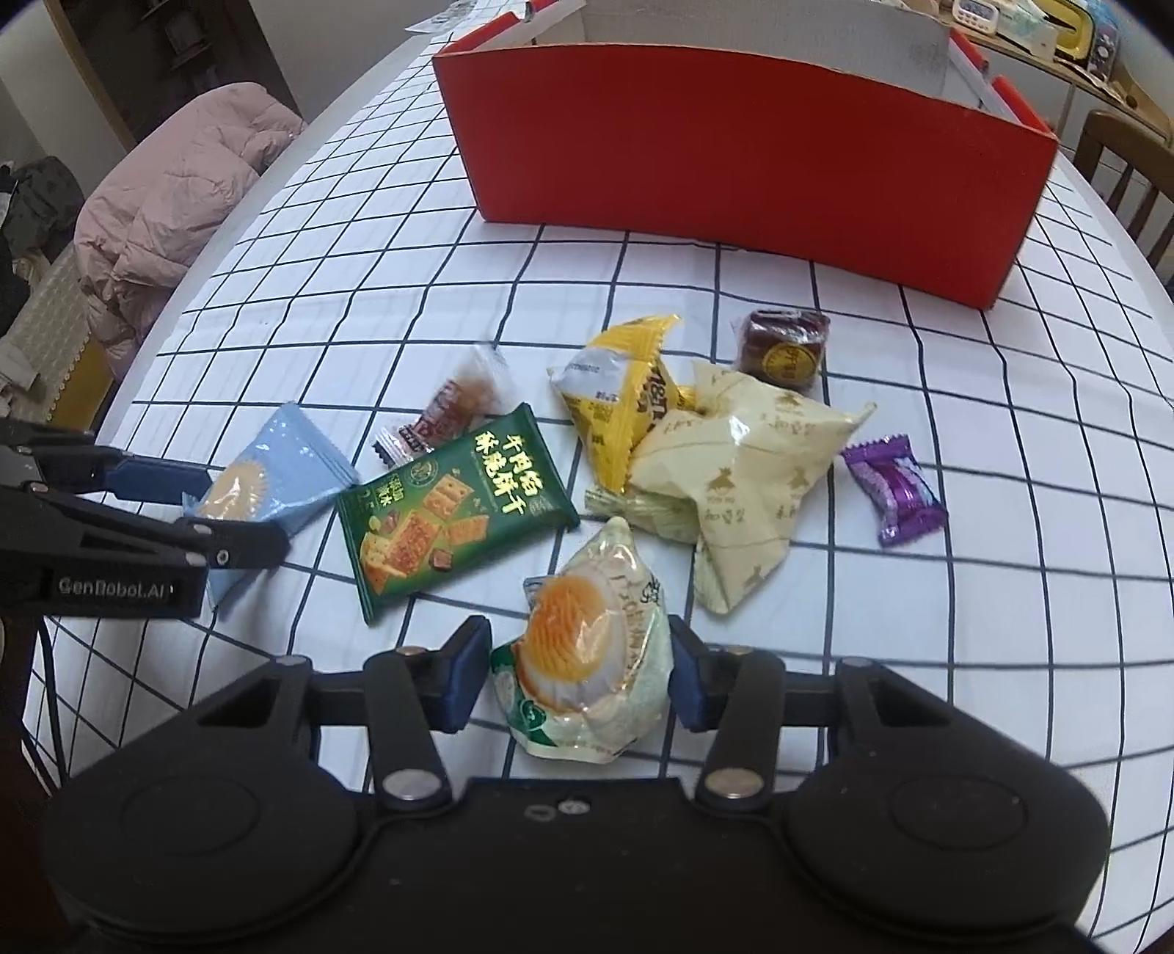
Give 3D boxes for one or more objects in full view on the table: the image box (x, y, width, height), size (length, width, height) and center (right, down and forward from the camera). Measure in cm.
- beige snack packet: [630, 361, 245, 253], [7.5, 5.8, 4.0], [4.7, -0.1, 17.3] cm
- yellow snack packet: [550, 316, 135, 177], [4.6, 4.2, 4.5], [1.5, -2.3, 18.6] cm
- clear wrapped brown candy: [373, 343, 138, 126], [6.1, 2.6, 1.9], [-5.6, -2.4, 21.2] cm

